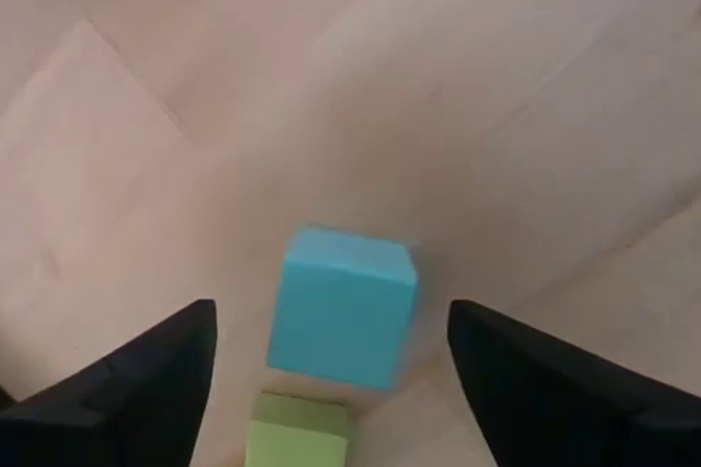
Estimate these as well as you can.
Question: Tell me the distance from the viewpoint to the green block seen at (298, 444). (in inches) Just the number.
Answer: 5.2

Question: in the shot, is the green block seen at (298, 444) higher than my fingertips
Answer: no

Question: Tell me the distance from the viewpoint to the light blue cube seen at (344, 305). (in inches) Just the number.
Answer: 4.1

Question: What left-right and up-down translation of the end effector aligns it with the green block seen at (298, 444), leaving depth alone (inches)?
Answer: left 0.3, down 1.7

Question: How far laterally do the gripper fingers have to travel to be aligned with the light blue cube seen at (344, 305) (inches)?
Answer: right 0.1

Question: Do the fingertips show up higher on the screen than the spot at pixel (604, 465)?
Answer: yes

